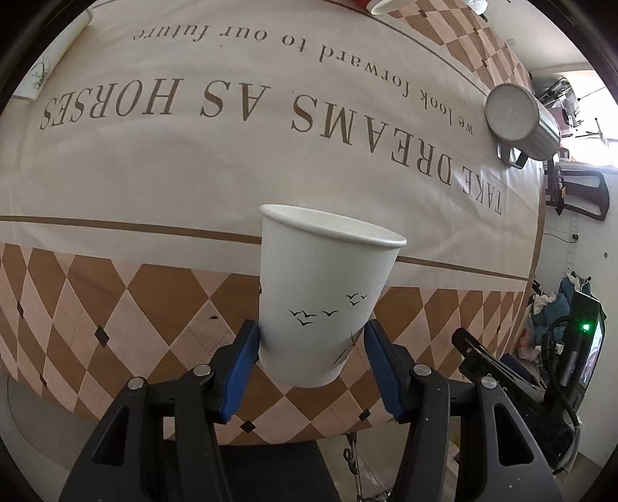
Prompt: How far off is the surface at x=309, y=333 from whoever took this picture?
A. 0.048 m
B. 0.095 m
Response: B.

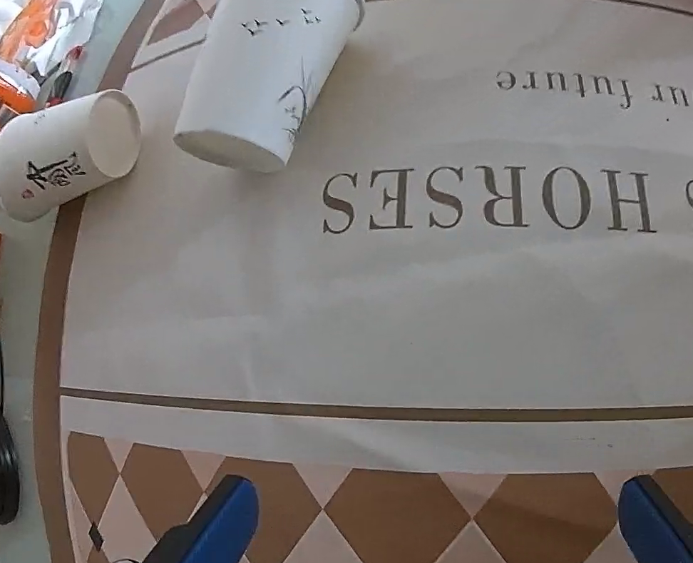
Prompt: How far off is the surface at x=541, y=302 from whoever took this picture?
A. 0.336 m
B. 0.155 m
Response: B.

